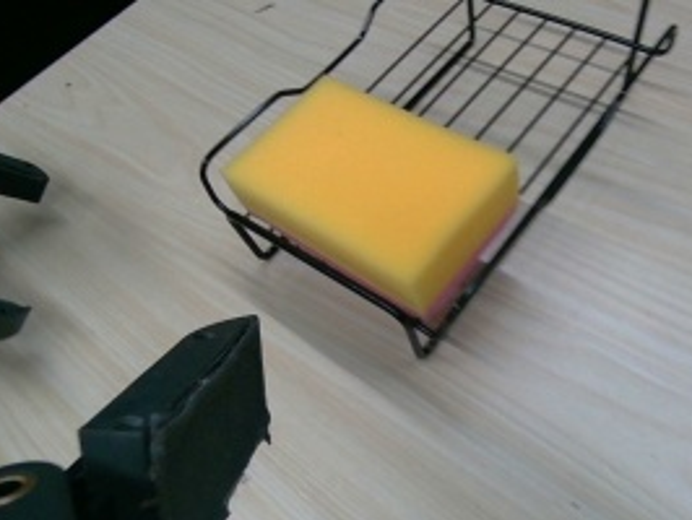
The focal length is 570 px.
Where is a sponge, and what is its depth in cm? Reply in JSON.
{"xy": [383, 188], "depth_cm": 22.5}
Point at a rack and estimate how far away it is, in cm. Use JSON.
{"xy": [513, 74], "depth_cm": 33.7}
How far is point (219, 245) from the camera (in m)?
0.312
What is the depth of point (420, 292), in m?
0.211
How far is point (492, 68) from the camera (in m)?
0.342
